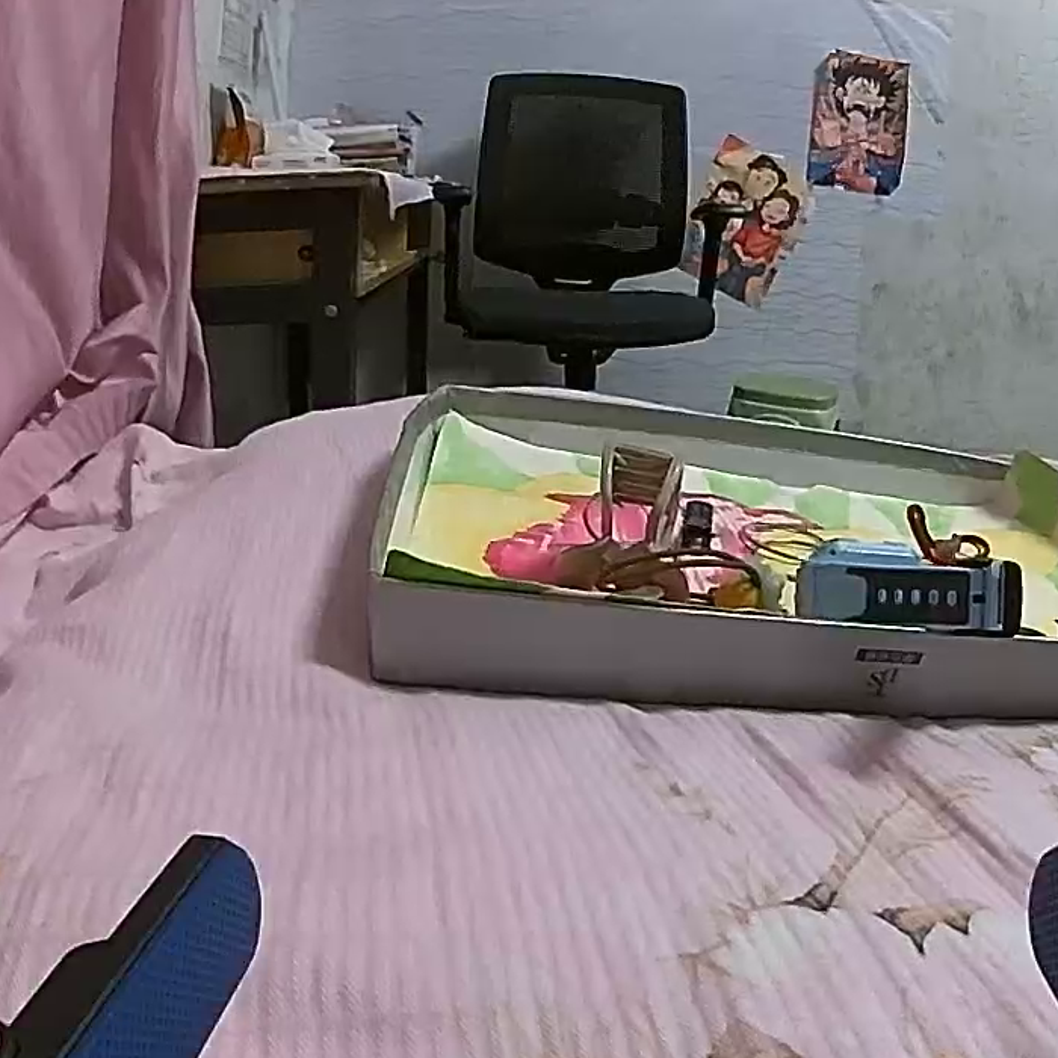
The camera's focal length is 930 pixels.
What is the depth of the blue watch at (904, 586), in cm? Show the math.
Actual span ~ 7.7 cm
Opposite edges: (799, 577), (1019, 597)
Apparent span = sqrt((1019 - 799)**2 + (597 - 577)**2) = 221 px
Depth = focal length * actual span / apparent span = 930 * 7.7 / 221 = 32.4 cm
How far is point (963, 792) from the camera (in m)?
0.251
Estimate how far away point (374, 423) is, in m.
0.574
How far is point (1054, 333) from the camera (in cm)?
238.6
